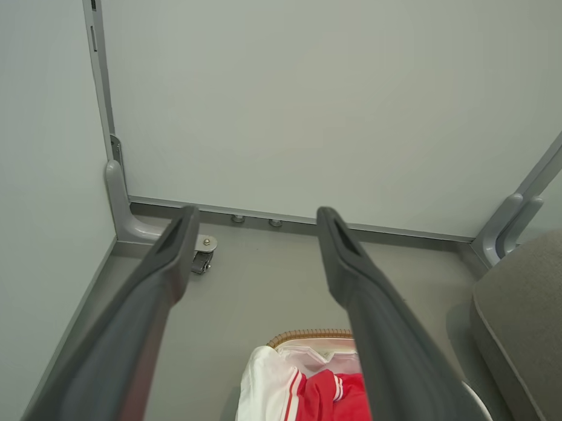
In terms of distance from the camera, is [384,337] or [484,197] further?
[484,197]

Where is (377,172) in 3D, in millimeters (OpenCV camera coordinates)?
(221, -89, 696)

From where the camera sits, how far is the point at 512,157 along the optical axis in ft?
2.308

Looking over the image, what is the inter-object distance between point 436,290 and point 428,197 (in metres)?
0.236

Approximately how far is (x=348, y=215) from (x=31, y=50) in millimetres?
686

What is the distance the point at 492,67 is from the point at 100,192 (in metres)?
0.751

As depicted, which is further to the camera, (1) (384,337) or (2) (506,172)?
(2) (506,172)

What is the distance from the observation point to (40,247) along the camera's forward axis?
13.01 inches

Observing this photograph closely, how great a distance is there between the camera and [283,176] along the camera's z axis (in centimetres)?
68.1

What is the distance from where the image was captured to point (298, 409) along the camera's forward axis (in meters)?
0.363

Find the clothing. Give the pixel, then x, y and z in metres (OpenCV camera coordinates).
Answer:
[321, 399], at (0.051, 0.235, 0.378)

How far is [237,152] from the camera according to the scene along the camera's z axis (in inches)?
24.82

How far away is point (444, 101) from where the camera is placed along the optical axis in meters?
0.602

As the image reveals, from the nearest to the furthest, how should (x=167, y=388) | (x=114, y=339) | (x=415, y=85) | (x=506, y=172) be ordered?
(x=114, y=339) → (x=167, y=388) → (x=415, y=85) → (x=506, y=172)

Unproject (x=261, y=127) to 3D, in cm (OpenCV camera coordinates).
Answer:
(-3.9, -17.3, 59.8)

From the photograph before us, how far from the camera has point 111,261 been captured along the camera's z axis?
2.056 ft

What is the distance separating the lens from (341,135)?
0.629 metres

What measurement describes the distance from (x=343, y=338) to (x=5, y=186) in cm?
47.4
